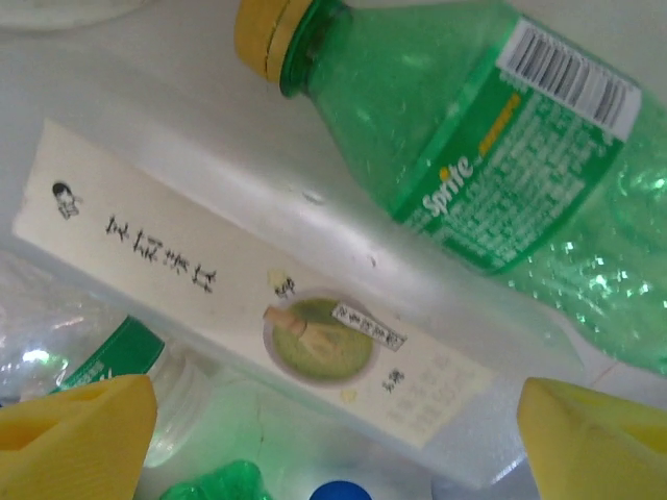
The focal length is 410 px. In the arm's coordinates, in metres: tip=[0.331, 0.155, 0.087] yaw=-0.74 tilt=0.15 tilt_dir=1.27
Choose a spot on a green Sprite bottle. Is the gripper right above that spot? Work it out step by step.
Green Sprite bottle: pixel (469, 156)
Going straight down, the gripper lands at: (340, 360)
Offset right in the picture ≈ 0.027 m
Offset up in the picture ≈ 0.053 m
Picture right, in the arm's axes = (cos(yaw), sin(yaw)) = (cos(-0.74), sin(-0.74)) = (0.738, -0.674)
Picture up, in the arm's axes = (-sin(yaw), cos(yaw)) = (0.674, 0.738)
Move = offset right × picture right + offset up × picture up = 0.027 × (0.738, -0.674) + 0.053 × (0.674, 0.738) = (0.056, 0.021) m
New position = tip + move = (0.331, 0.155) + (0.056, 0.021) = (0.387, 0.176) m
Distance to move = √(0.056² + 0.021²) = 0.060 m
Lined up (within 0.02 m)? 0.060 ≥ 0.02, so no
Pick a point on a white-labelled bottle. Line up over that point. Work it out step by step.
White-labelled bottle: pixel (250, 302)
Going straight down, the gripper lands at: (340, 360)
Offset right in the picture ≈ -0.023 m
Offset up in the picture ≈ 0.017 m
Picture right, in the arm's axes = (cos(yaw), sin(yaw)) = (cos(-0.74), sin(-0.74)) = (0.738, -0.674)
Picture up, in the arm's axes = (-sin(yaw), cos(yaw)) = (0.674, 0.738)
Move = offset right × picture right + offset up × picture up = -0.023 × (0.738, -0.674) + 0.017 × (0.674, 0.738) = (-0.006, 0.028) m
New position = tip + move = (0.331, 0.155) + (-0.006, 0.028) = (0.325, 0.183) m
Distance to move = √((-0.006)² + 0.028²) = 0.029 m
Lined up before moving (within 0.02 m)? 0.029 ≥ 0.02, so no
